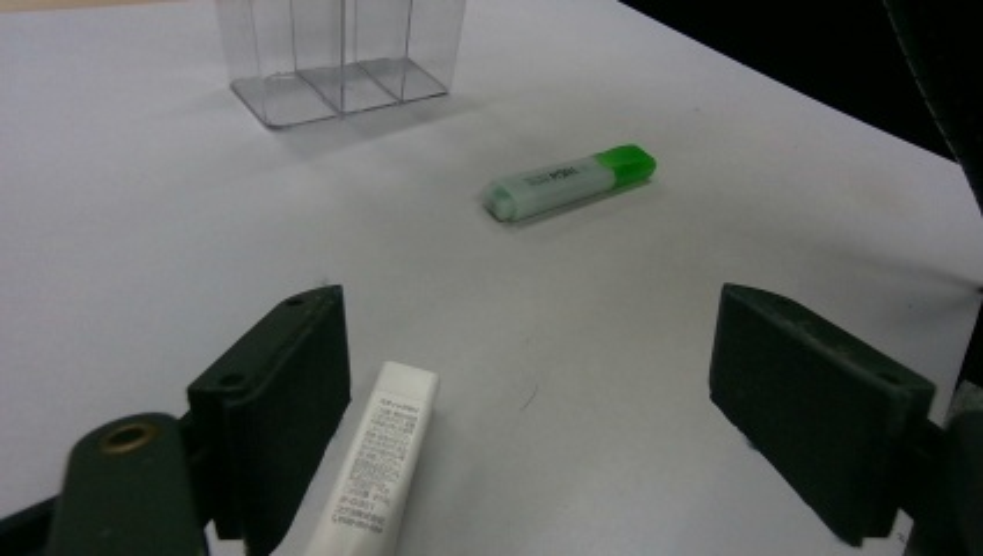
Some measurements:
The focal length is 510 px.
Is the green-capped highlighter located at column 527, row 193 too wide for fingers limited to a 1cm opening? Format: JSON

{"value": true}

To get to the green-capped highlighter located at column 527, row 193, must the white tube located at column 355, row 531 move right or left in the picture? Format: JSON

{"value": "right"}

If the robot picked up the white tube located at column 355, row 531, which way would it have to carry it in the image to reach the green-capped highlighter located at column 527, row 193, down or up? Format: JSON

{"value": "up"}

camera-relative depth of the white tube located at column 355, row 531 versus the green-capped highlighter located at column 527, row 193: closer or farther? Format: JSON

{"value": "closer"}

